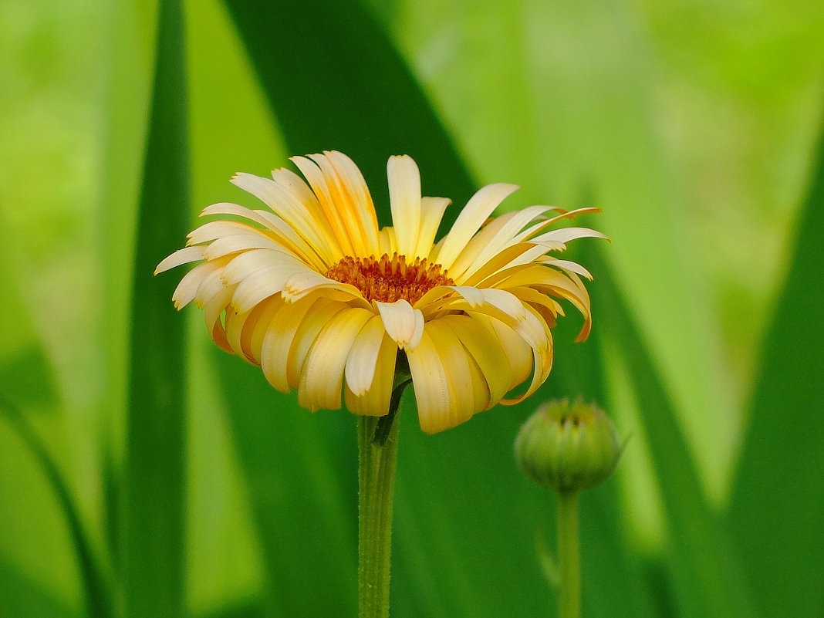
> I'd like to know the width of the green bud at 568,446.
16mm
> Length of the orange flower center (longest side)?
19mm
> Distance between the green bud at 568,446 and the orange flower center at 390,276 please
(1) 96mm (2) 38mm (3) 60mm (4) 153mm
(2) 38mm
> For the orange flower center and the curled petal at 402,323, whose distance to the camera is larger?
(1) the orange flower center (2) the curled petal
(1) the orange flower center
